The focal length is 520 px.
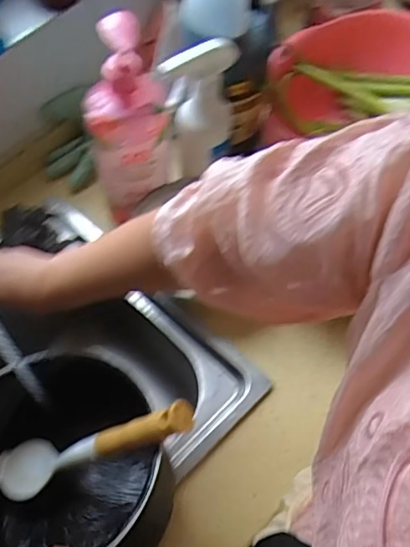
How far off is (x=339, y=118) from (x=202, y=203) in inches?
19.33

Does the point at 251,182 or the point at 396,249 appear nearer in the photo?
the point at 396,249

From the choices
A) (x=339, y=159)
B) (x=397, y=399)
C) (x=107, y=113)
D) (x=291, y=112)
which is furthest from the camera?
(x=291, y=112)

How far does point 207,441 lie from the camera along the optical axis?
1.961 ft

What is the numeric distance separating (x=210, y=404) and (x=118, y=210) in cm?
28.3

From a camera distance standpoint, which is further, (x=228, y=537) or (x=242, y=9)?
(x=242, y=9)

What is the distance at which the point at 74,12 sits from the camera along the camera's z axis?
0.686 meters

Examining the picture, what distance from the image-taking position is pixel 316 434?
1.949ft

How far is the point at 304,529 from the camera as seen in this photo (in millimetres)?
409

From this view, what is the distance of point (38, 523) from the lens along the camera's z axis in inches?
21.00

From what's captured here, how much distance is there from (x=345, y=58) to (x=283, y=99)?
0.094 meters

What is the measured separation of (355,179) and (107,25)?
0.354m

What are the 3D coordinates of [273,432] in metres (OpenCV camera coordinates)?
(0.080, 0.192, 0.601)

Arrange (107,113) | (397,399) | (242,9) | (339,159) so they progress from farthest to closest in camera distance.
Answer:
1. (242,9)
2. (107,113)
3. (339,159)
4. (397,399)

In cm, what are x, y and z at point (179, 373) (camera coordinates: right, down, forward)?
(-4.1, 16.1, 80.1)

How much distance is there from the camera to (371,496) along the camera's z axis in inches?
9.60

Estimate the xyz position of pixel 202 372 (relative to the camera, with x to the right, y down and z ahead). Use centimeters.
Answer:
(-0.4, 12.9, 64.8)

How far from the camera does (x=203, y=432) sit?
23.86 inches

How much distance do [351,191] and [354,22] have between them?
1.848ft

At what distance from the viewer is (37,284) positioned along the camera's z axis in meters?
0.477

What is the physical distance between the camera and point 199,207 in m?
0.363

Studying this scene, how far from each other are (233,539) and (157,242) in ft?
1.134
